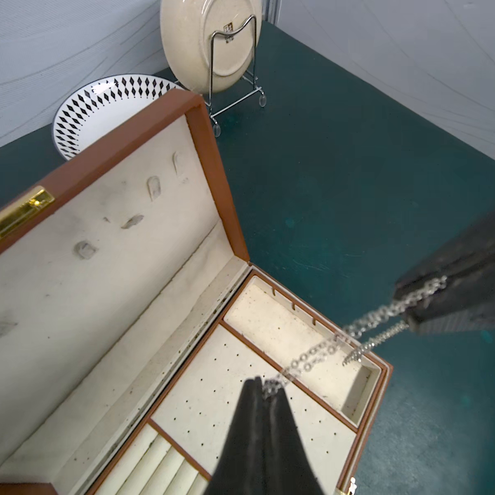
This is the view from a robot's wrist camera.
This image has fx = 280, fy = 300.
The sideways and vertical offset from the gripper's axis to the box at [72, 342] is 121 mm left and 46 mm down.
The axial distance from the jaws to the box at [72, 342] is 66 mm.
